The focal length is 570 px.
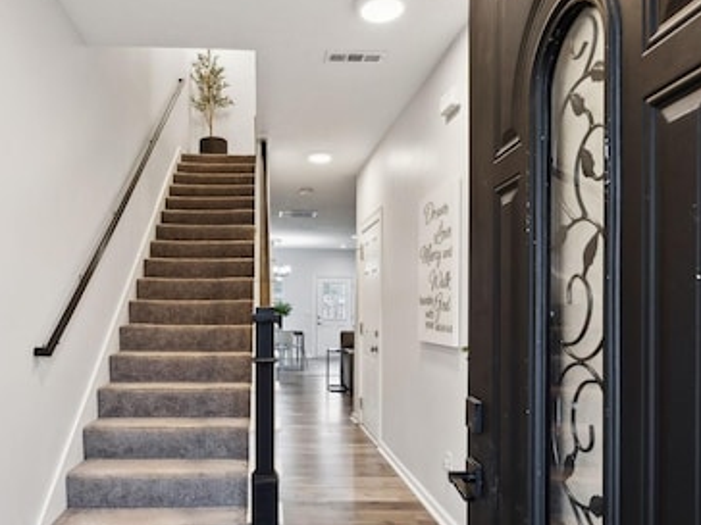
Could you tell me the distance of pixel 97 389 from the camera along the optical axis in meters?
3.02

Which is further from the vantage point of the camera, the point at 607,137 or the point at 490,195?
the point at 490,195

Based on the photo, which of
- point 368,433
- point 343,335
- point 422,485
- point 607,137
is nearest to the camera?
point 607,137

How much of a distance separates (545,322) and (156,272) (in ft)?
12.7

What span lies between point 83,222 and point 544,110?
254 centimetres

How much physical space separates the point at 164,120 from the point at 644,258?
482 centimetres

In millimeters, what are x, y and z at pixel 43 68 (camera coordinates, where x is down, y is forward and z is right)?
(-831, 2381, -1321)

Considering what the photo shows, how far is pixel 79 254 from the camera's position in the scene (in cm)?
282

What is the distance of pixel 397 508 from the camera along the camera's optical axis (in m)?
3.29

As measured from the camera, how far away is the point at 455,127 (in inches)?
122

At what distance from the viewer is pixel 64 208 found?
103 inches

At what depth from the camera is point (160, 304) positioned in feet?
12.8

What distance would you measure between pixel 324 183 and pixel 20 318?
4617 millimetres

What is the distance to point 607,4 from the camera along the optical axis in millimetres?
853

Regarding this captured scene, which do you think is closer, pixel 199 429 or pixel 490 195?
pixel 490 195

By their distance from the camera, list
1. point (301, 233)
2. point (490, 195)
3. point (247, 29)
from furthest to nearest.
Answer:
1. point (301, 233)
2. point (247, 29)
3. point (490, 195)

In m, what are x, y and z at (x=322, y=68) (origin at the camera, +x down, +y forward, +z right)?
(-1.09, 3.38, -0.18)

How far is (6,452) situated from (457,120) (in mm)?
2574

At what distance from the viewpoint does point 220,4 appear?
2.57m

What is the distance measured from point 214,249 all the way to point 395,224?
59.7 inches

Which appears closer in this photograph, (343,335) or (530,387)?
(530,387)

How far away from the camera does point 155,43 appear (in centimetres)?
292

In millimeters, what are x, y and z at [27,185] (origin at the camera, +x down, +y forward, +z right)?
(-313, 2194, -1307)
